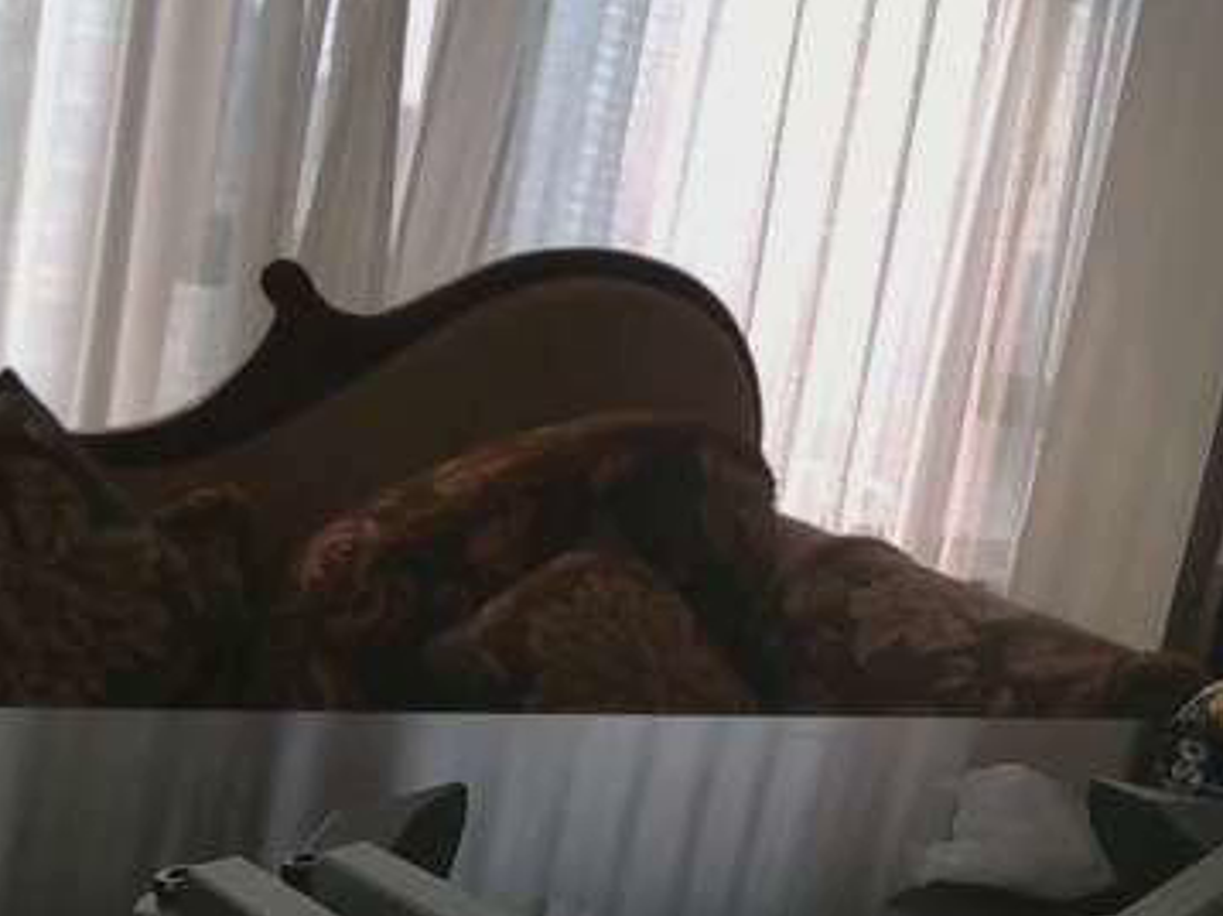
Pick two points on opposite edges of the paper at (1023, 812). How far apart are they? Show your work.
Real span ≈ 5.0 cm
Edge pixels: (1012, 890), (1030, 771)
Span in pixels = √((1030 − 1012)² + (890 − 771)²) = 120 px
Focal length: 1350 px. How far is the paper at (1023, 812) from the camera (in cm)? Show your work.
Distance from the camera = focal length × real span / span in pixels = 1350 × 5.0 / 120 = 56.2 cm
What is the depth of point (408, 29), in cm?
235.0
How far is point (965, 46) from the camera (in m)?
3.04
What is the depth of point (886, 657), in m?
1.67
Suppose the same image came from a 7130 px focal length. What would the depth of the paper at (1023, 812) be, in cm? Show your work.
Distance from the camera = focal length × real span / span in pixels = 7130 × 5.0 / 120 = 297.1 cm
